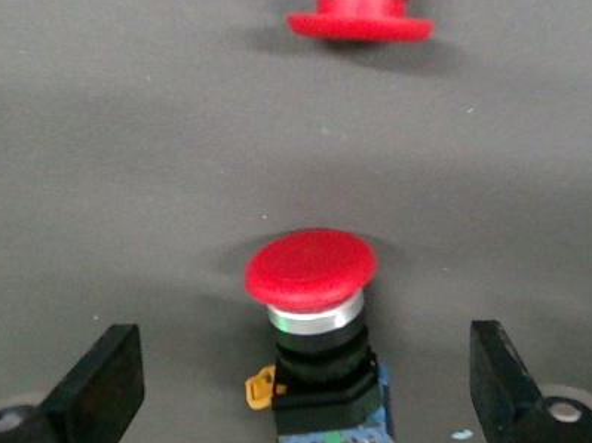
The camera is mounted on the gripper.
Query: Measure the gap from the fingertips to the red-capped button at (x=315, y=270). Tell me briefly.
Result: Distance from the claw tips to the red-capped button at (x=315, y=270) is estimated at 26 mm.
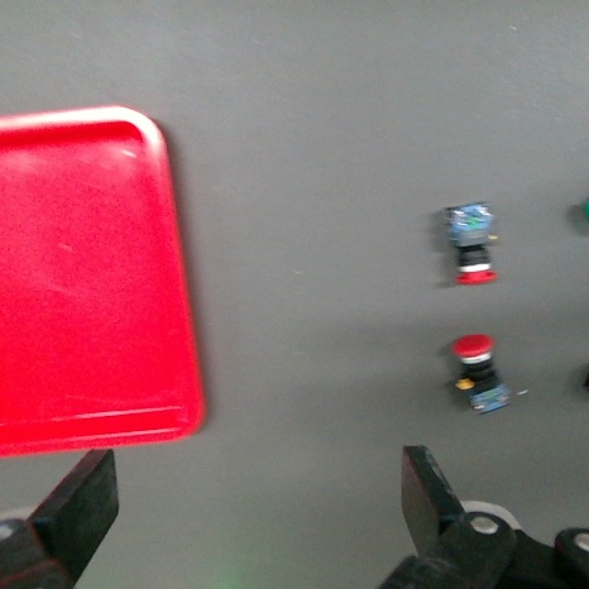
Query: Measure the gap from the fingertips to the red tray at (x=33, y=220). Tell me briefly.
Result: Distance from the claw tips to the red tray at (x=33, y=220) is estimated at 431 mm.
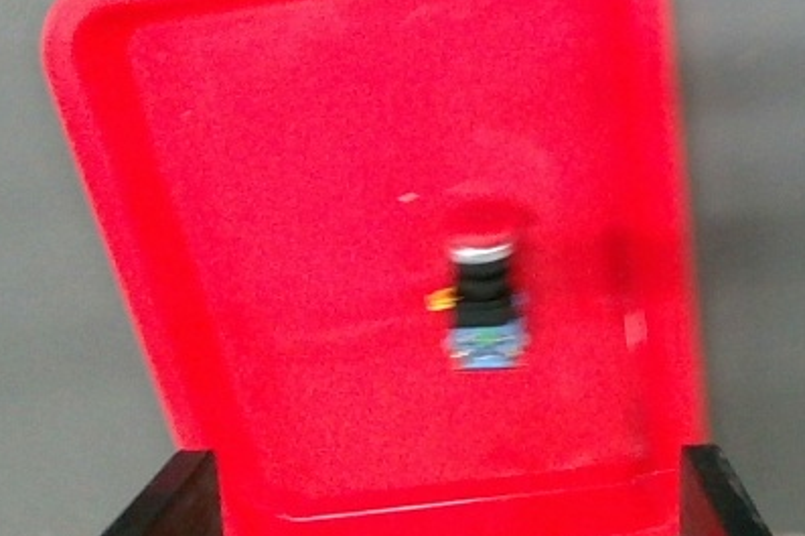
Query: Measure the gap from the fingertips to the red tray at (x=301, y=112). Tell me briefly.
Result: Distance from the claw tips to the red tray at (x=301, y=112) is estimated at 243 mm.
